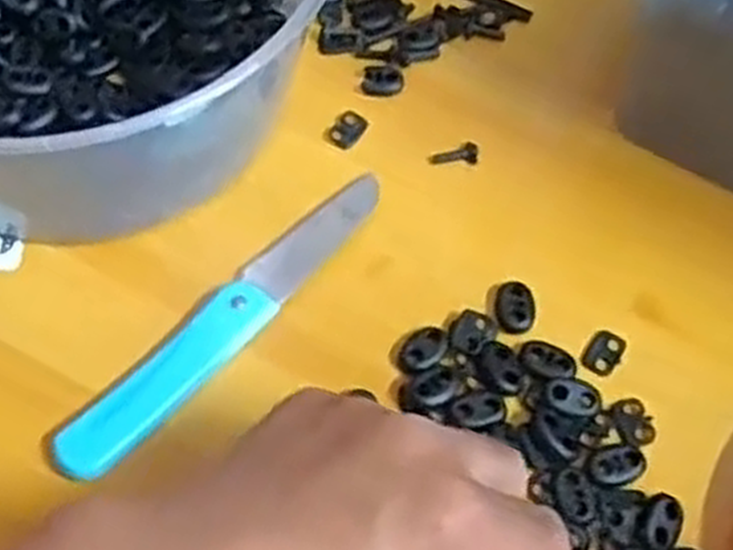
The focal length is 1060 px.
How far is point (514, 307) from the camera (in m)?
0.41
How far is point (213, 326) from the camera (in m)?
0.40
